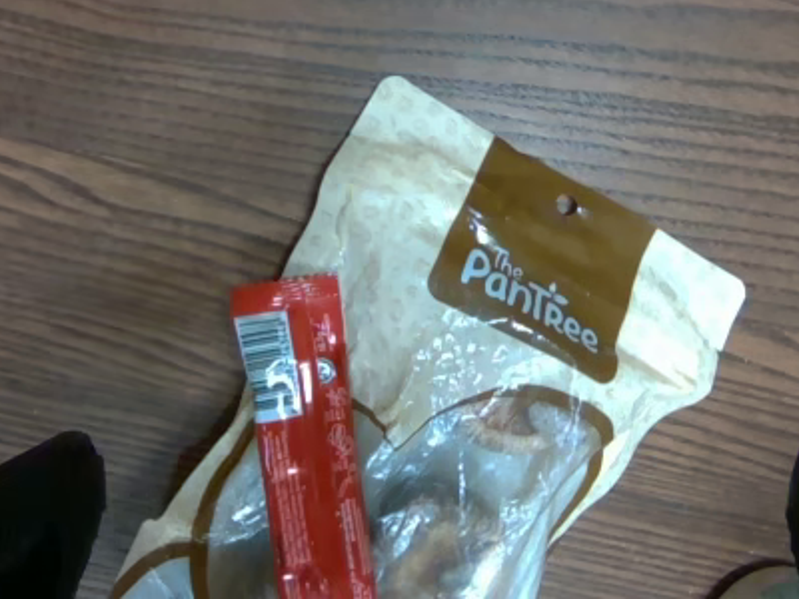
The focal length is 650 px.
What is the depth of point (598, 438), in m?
0.216
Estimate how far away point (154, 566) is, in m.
0.196
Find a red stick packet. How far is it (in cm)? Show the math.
Pixel: (288, 316)
Edges: (260, 449), (353, 435)
Size in the image = √((353 − 260)² + (449 − 435)²) = 94 px
Real size ≈ 2.8 cm
Depth = focal length × real size / size in the image = 650 × 2.8 / 94 = 19.4 cm
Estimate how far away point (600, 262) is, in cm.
22.5
